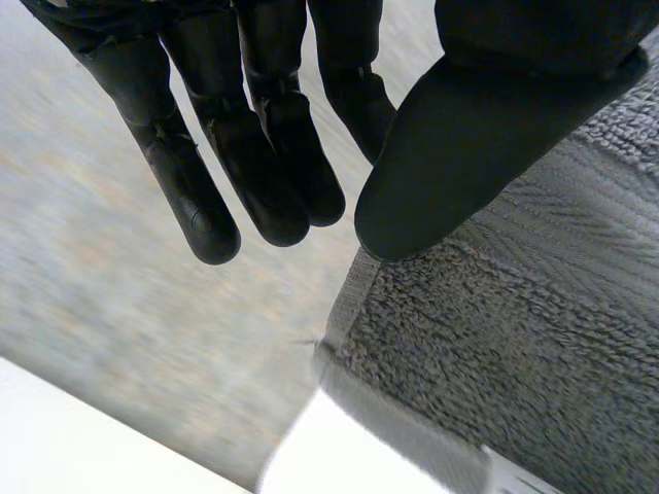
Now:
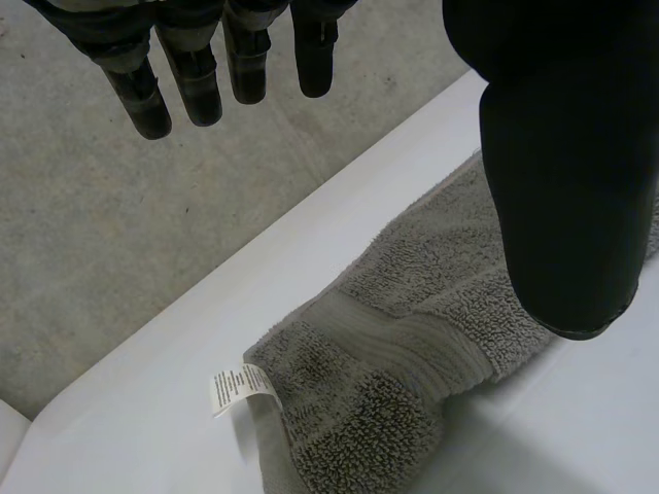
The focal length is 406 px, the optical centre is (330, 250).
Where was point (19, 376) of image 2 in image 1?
[235, 456]
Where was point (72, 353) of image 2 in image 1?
[269, 427]
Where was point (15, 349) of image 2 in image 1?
[227, 434]
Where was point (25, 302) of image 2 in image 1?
[224, 393]
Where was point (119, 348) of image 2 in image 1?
[308, 413]
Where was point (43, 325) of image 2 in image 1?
[242, 409]
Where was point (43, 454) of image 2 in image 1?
out of view
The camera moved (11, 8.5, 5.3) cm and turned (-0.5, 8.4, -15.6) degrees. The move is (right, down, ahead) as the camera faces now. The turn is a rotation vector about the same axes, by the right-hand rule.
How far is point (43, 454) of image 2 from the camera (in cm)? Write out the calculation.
Match in image 1: out of view, so can't triangulate
Estimated depth ≈ 43.4 cm
